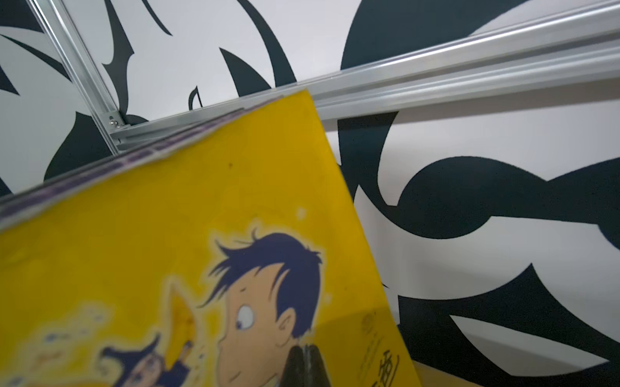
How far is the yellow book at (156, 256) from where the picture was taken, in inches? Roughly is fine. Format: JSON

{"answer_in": 3}

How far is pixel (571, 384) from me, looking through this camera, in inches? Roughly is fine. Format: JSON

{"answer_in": 9}

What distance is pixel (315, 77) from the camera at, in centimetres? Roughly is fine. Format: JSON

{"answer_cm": 24}

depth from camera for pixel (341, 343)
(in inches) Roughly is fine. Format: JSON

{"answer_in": 5}

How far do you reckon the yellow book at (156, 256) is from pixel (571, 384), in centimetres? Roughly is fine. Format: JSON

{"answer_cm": 37}

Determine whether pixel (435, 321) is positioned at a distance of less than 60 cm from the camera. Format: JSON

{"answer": true}

